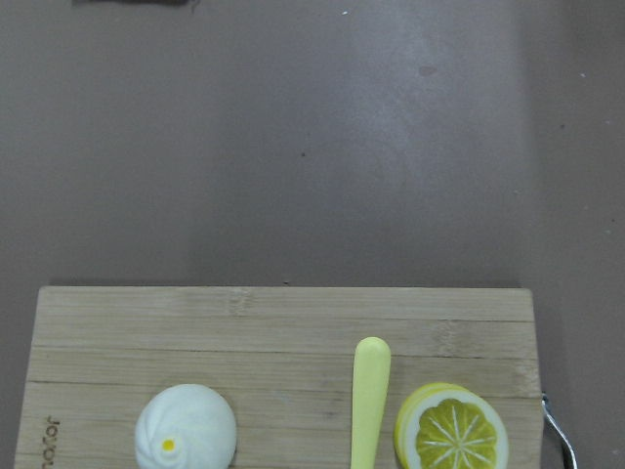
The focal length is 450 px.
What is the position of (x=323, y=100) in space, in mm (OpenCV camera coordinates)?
(8, -101, 345)

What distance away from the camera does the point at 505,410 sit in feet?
0.878

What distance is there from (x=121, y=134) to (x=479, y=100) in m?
0.274

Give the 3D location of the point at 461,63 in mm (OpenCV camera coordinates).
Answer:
(111, -127, 340)

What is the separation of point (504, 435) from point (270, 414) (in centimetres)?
13.7

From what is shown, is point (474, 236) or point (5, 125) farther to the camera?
point (5, 125)

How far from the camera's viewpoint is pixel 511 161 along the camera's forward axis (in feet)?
1.048

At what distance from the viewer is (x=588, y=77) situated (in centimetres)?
32.8

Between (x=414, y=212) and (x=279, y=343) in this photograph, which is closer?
(x=279, y=343)

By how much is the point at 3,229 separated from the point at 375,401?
30.4cm

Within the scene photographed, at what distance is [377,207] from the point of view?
0.322 metres

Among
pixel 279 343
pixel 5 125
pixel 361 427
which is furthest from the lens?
pixel 5 125

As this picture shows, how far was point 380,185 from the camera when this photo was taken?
32.5 centimetres

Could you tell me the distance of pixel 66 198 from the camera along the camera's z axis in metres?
0.347

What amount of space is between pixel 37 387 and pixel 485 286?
30.6 cm

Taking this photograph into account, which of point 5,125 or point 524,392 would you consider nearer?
point 524,392

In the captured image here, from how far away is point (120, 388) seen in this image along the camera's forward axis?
0.294 meters

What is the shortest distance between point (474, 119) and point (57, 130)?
324 millimetres

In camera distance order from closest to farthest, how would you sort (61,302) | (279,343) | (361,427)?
(361,427), (279,343), (61,302)

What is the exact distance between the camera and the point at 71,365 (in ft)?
0.985

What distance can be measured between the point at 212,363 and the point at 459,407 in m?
0.153

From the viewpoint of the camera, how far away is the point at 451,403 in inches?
10.12

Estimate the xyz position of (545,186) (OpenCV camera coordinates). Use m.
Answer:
(0.161, -0.033, 0.313)
